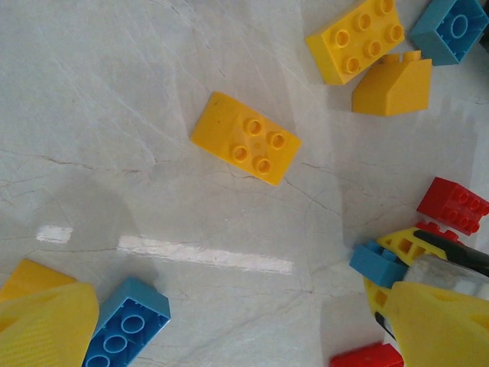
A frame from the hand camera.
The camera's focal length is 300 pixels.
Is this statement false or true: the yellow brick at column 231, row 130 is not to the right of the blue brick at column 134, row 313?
false
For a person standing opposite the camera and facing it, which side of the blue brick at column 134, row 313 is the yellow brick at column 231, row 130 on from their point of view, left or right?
left
